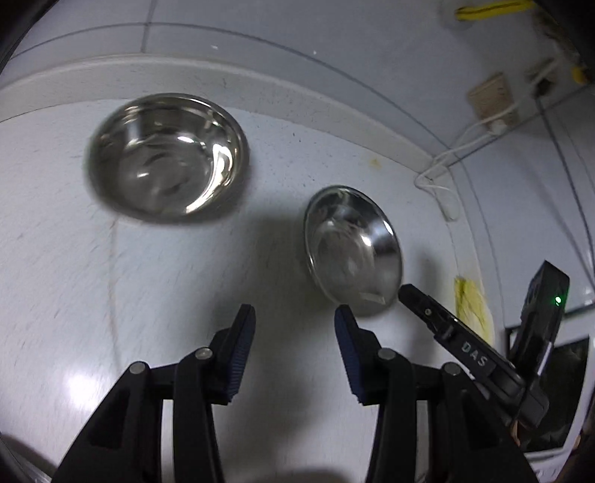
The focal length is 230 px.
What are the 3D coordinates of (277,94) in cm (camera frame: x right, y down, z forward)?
(-2.1, -15.6, 20.7)

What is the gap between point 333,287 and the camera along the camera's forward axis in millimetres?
200

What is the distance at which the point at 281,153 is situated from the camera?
0.23 metres

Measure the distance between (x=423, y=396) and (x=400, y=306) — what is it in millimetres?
210

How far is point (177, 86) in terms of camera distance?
163 mm

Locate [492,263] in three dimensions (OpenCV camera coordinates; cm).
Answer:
(37.5, 3.8, 32.4)

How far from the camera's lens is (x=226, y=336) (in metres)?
0.09

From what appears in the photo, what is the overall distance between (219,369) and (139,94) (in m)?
0.25

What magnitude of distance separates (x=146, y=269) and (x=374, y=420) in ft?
0.85

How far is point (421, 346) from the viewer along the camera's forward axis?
25.3 centimetres

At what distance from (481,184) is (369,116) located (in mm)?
287

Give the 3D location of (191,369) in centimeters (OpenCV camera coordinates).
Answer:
(-3.6, 4.3, 6.3)

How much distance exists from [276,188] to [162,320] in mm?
150

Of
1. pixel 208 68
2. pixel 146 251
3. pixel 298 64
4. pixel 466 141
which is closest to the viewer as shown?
pixel 146 251

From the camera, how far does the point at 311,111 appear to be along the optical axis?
0.781 feet

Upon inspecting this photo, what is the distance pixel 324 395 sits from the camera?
0.17 metres

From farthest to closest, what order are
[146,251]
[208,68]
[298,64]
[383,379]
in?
[298,64] → [208,68] → [146,251] → [383,379]

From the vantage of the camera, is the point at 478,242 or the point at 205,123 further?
the point at 478,242

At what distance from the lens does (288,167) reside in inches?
8.97

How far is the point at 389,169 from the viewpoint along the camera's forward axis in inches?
13.32

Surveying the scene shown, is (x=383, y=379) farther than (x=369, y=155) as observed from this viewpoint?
No

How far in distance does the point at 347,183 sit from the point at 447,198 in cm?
28.4

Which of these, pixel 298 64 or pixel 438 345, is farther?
pixel 438 345
